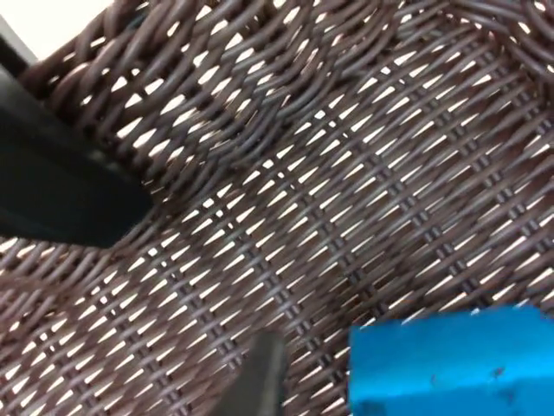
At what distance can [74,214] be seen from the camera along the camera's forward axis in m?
0.139

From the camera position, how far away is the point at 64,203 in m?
0.135

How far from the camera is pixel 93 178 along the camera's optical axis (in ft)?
0.449

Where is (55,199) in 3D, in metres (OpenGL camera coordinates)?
(-0.055, 0.006, -0.132)

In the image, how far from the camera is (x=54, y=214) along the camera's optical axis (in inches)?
5.30

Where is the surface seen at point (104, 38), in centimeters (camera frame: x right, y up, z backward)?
(-4.5, 4.8, -13.9)

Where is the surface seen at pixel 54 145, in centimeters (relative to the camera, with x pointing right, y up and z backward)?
(-5.2, 1.8, -12.5)

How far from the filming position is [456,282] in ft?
0.609

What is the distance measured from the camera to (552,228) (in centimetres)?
18.1

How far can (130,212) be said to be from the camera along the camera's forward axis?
6.00 inches

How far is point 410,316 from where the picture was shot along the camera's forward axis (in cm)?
18.7

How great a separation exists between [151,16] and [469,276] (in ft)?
0.432

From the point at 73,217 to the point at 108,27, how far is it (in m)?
0.050

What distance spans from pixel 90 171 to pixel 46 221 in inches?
0.66

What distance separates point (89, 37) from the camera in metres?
0.136
